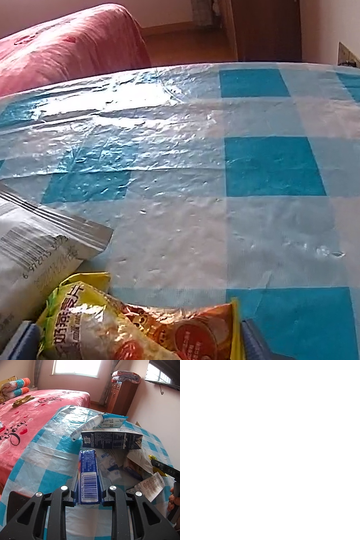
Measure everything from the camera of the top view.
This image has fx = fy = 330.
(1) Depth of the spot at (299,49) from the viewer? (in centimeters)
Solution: That's 142.0 centimeters.
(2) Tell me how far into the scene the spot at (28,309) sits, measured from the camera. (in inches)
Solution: That's 4.5 inches.
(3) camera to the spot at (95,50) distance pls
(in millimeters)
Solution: Roughly 1077 millimeters.
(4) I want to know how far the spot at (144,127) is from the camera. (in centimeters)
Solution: About 24.2 centimeters from the camera.
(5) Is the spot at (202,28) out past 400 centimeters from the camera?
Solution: No.
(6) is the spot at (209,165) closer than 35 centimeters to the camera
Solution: Yes.
